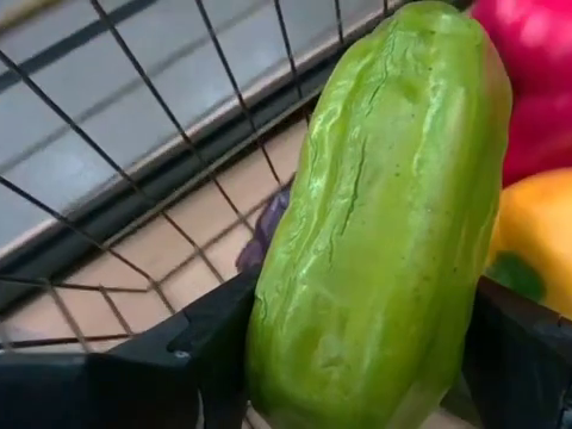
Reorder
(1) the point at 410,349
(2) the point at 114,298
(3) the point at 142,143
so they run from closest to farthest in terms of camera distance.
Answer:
(1) the point at 410,349 < (2) the point at 114,298 < (3) the point at 142,143

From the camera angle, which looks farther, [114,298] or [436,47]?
[114,298]

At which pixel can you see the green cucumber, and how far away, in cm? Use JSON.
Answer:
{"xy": [386, 227], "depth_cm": 7.8}

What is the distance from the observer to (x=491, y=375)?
0.238ft

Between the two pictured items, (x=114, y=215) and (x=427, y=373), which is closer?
(x=427, y=373)

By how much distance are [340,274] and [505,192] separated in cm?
10.6

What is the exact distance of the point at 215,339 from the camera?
68mm

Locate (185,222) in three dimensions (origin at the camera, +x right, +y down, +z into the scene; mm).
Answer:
(-56, 4, 219)

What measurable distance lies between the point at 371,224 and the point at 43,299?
0.638 ft

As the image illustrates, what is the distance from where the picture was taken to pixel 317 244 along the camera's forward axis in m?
0.08

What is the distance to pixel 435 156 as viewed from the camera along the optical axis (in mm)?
79

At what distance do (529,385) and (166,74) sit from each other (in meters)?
0.26

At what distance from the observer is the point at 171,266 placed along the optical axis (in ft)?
0.69

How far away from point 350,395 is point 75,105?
0.858 ft

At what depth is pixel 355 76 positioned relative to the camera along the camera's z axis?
0.09 meters

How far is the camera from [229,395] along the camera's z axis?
0.08 meters

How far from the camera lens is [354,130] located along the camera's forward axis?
0.09 metres

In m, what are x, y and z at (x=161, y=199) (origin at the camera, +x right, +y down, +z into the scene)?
(-0.068, -0.008, 0.217)
